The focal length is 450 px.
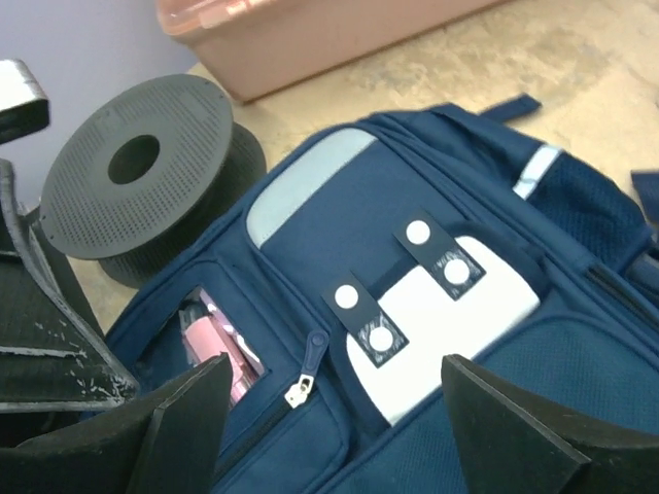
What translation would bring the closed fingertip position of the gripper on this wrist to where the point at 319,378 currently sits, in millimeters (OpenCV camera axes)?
(-8, 40, 120)

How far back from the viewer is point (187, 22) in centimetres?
39.0

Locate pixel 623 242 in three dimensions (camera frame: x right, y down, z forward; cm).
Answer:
(16.6, -0.3, 24.5)

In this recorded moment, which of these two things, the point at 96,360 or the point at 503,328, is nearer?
the point at 96,360

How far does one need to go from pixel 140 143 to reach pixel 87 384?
27.1 cm

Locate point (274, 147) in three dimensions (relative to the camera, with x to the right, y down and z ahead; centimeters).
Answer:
(-5.4, -9.8, 44.6)

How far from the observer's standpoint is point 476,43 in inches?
16.57

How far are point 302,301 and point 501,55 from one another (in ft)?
0.974

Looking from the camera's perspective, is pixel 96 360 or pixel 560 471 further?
pixel 96 360

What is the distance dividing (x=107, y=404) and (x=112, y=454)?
15.6 centimetres

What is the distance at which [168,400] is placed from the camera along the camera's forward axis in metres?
0.097

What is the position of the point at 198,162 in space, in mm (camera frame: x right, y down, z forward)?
(-106, -68, 365)

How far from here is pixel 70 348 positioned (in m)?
0.202

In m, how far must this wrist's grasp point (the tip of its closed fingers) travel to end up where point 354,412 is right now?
0.128

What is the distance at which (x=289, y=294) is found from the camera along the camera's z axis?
0.970 feet

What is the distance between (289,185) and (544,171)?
0.543 ft

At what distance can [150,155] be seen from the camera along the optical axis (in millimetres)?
415

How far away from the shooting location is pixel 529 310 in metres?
0.239

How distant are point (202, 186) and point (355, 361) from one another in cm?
18.3

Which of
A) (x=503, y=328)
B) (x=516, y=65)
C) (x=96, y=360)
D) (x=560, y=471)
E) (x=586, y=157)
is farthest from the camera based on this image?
(x=516, y=65)

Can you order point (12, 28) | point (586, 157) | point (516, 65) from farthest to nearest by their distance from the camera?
1. point (12, 28)
2. point (516, 65)
3. point (586, 157)

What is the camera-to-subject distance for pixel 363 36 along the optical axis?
1.412ft

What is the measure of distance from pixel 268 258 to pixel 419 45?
0.930 ft

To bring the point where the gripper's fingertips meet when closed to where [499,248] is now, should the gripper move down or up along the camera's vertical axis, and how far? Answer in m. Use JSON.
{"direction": "up", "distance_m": 0.037}

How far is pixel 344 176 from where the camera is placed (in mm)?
303

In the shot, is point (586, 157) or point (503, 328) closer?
point (503, 328)

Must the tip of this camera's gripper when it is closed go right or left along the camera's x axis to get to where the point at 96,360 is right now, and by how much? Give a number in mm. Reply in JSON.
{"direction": "left", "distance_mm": 110}
